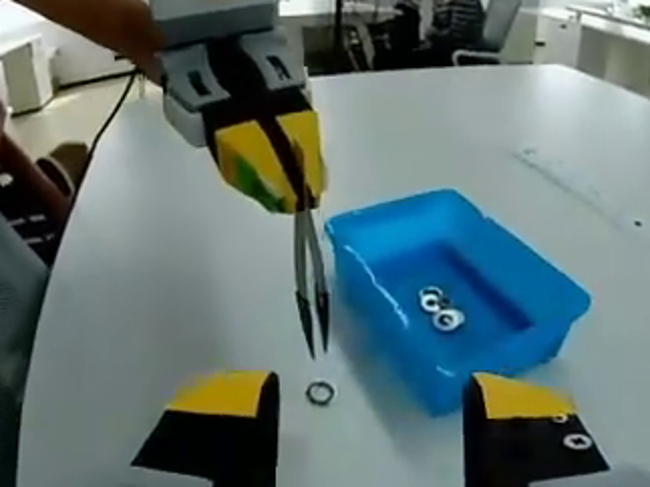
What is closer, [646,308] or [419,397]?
[419,397]

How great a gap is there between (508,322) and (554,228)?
152mm

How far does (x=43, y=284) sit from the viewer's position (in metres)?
0.346

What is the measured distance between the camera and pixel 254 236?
0.399m

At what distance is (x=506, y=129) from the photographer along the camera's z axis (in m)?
0.601

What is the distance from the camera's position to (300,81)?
0.690ft

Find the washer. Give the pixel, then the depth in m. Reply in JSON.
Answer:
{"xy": [318, 395], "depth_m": 0.256}

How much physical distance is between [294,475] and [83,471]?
0.130 metres

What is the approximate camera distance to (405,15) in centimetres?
219.2

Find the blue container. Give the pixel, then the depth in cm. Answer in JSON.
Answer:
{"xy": [534, 278], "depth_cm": 27.5}

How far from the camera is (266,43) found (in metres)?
0.227

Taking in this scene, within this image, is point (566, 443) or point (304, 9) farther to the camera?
point (304, 9)

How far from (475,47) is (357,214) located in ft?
7.147

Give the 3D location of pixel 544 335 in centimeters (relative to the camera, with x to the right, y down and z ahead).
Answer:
(12.3, 5.6, 21.8)

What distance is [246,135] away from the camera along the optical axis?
18.1 cm

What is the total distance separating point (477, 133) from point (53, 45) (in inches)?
184.57

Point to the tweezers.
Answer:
(310, 278)

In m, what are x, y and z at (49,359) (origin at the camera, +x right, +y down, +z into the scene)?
(-0.213, 0.095, 0.270)

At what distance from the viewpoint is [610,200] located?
0.419 meters

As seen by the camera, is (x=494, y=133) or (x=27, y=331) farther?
(x=494, y=133)
